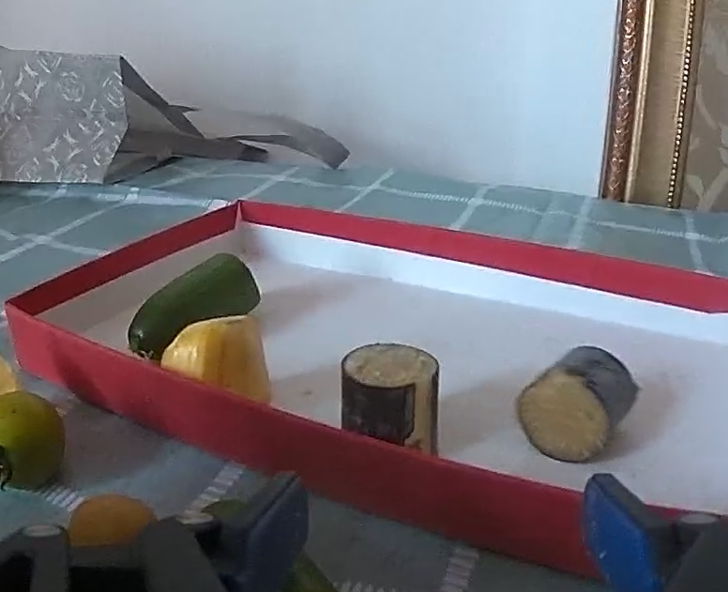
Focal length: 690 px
Verify: pixel [102, 356] has smaller depth from the camera than pixel [469, 475].
no
the camera and pixel [241, 486] more than 200mm apart?
yes
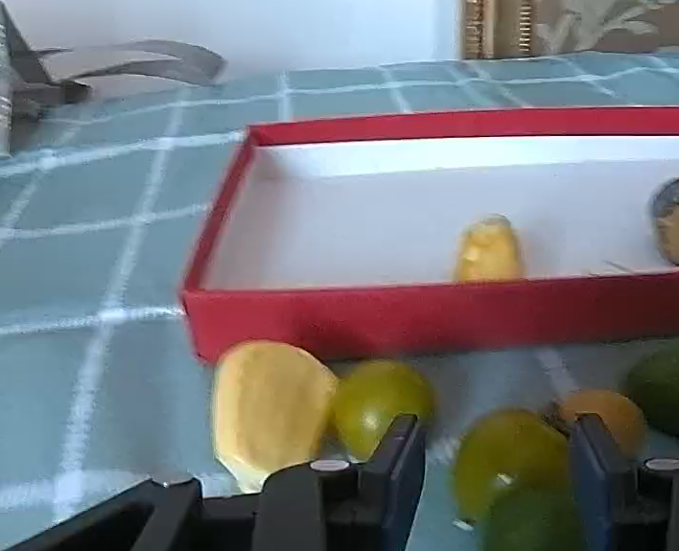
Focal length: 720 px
Verify: pixel [7, 119] has smaller depth from the camera than pixel [610, 481].
no
the camera and pixel [175, 125] more than 1000mm apart?
no
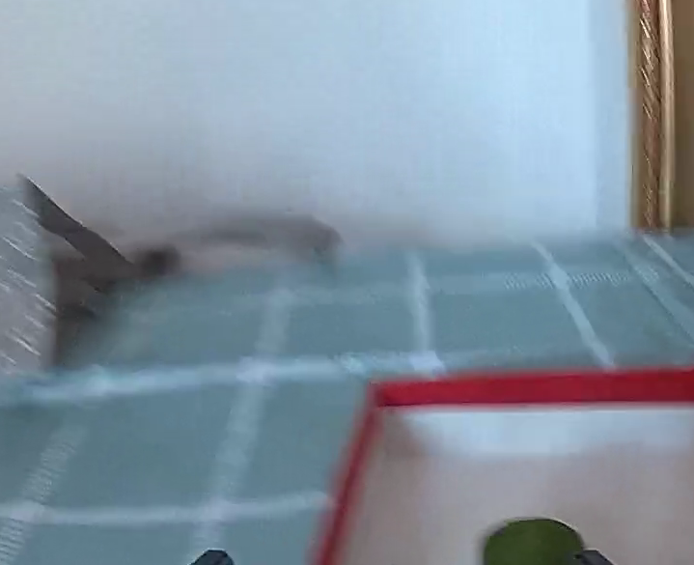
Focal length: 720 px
Verify: pixel [175, 217] has smaller depth from the camera than pixel [122, 327].
no
the camera and pixel [4, 320] more than 300mm apart?
yes
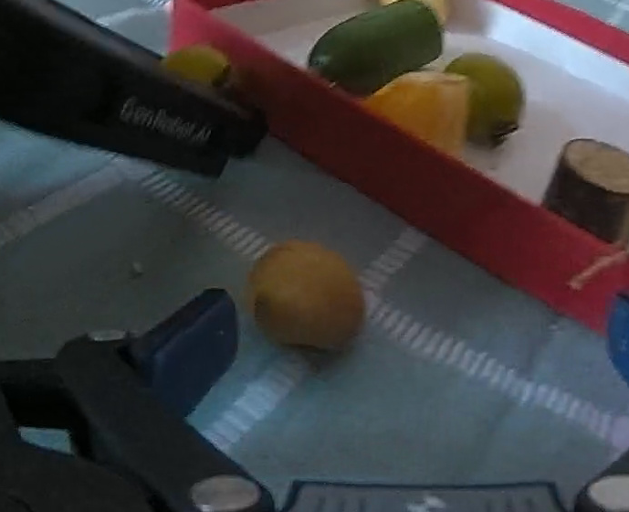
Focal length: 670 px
Verify: pixel [55, 374] has smaller depth from the camera than pixel [392, 26].
yes
the camera and pixel [560, 207] more than 120mm apart?
yes
